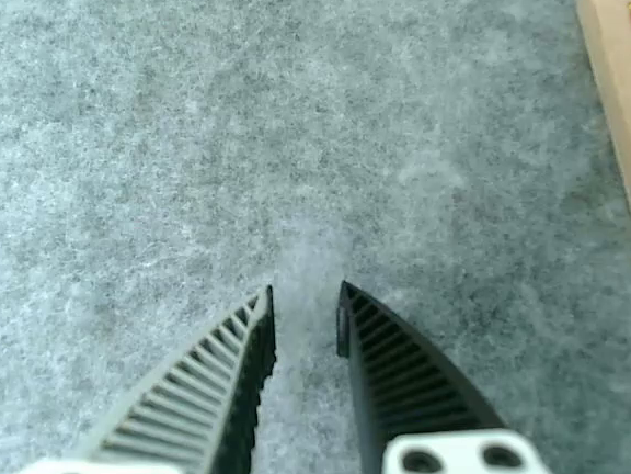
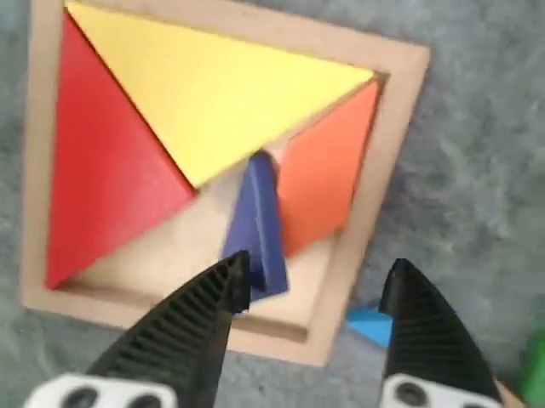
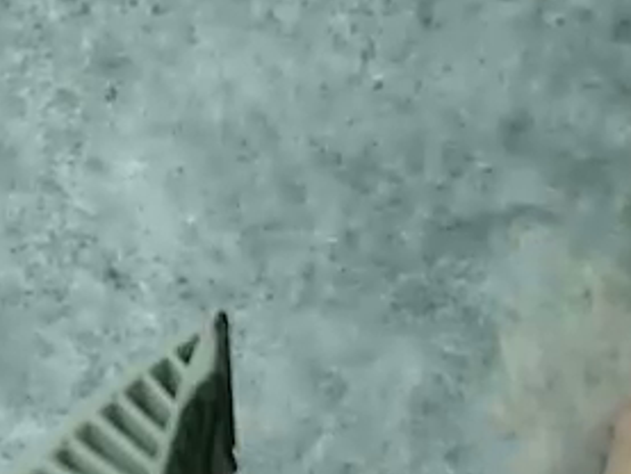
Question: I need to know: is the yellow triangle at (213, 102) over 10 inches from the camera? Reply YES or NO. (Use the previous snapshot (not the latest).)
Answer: NO

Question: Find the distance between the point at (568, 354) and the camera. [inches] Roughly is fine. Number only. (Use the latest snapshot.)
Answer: 6

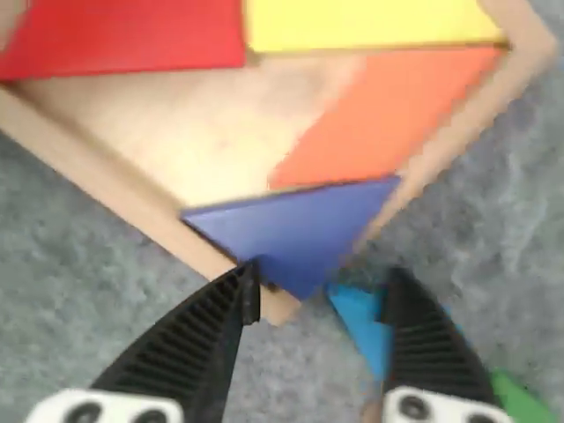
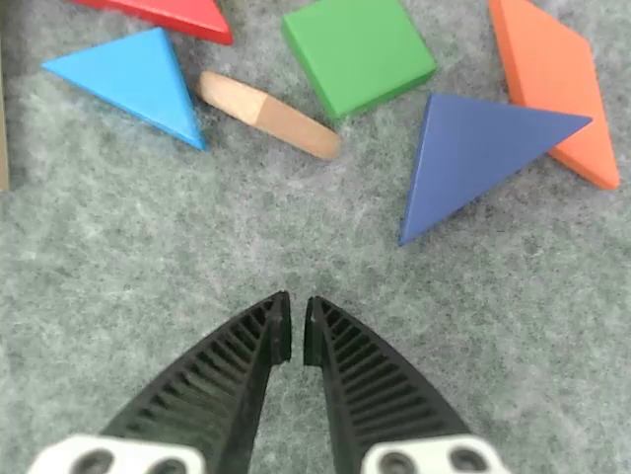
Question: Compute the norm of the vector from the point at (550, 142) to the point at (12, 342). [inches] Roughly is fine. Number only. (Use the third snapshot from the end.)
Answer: 3

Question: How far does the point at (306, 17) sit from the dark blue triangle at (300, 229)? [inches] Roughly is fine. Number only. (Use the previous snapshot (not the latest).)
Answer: 2

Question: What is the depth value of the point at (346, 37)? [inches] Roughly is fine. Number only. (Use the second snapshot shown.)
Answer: 5

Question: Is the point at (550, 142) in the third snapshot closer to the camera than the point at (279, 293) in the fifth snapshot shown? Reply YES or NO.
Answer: NO

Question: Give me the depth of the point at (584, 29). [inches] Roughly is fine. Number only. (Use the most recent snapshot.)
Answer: 6

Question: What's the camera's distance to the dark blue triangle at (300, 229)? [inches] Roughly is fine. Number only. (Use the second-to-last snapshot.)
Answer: 5

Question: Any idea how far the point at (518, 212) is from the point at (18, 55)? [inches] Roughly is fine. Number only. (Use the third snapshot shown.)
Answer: 3

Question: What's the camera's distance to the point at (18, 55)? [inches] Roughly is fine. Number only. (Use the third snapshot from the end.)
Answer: 6

